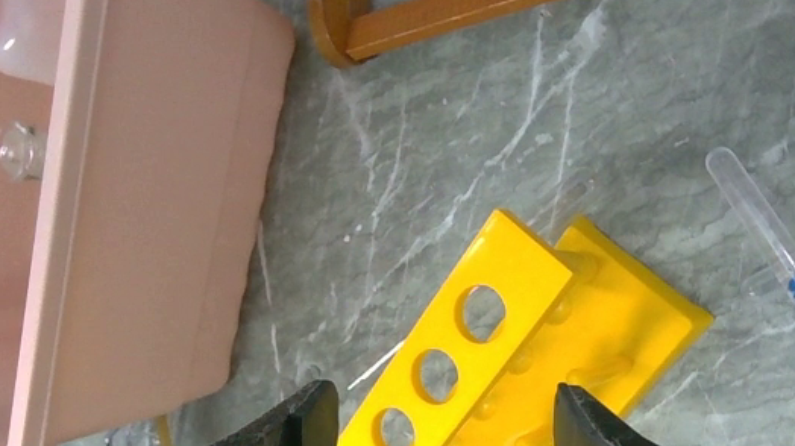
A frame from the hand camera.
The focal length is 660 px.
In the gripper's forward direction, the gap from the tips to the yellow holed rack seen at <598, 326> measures 11.0 centimetres.
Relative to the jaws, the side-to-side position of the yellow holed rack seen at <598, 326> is 6.4 centimetres right.
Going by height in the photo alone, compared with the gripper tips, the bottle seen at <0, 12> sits higher.
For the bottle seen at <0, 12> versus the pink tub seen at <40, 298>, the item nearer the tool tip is the pink tub.
